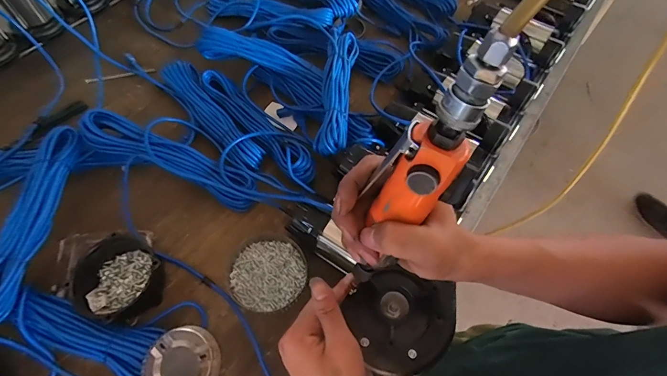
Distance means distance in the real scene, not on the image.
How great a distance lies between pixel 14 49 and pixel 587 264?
122.0 cm

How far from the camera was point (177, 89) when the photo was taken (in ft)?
2.643

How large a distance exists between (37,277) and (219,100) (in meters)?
0.460

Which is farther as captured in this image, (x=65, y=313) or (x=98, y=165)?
(x=98, y=165)

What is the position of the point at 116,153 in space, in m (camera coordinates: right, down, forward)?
(-0.415, -0.066, 0.695)

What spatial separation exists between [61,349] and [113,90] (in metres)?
0.575

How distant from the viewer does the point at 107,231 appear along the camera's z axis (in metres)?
0.682

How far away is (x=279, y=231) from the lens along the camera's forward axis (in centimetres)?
67.5

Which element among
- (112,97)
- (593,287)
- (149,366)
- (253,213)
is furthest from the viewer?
(112,97)

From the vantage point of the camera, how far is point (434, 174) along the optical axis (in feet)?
0.710

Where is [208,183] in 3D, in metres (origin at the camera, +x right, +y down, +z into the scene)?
(-0.226, -0.008, 0.655)

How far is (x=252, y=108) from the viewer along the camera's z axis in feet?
2.569

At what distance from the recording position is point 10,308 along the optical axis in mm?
545

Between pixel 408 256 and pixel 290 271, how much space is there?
16.54 inches

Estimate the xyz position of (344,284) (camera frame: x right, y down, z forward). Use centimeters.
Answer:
(1.1, 9.8, 37.1)

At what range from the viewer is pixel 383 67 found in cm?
87.6

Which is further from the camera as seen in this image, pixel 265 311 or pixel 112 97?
pixel 112 97

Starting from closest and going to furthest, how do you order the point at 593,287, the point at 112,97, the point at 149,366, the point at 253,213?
the point at 593,287, the point at 149,366, the point at 253,213, the point at 112,97

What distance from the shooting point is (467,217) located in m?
0.718

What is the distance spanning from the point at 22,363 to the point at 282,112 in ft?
2.013

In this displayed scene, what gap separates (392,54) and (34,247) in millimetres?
809

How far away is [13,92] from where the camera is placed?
0.874 m
